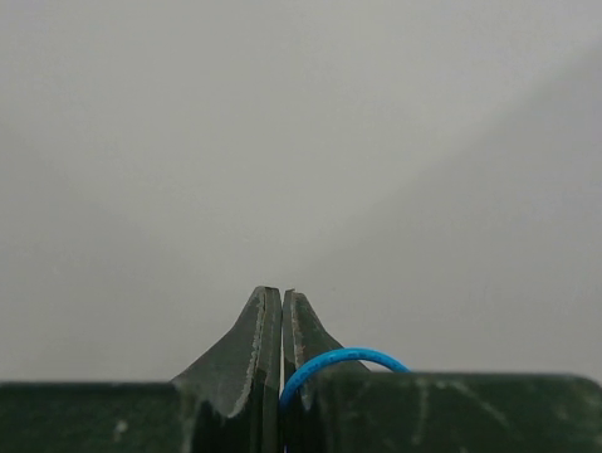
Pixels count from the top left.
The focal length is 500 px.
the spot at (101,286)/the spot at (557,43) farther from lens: the spot at (557,43)
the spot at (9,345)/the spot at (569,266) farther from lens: the spot at (569,266)
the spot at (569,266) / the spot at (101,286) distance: 39.1 centimeters
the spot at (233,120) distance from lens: 31.8 centimeters
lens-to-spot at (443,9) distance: 34.6 centimeters
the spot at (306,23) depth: 31.8 centimeters
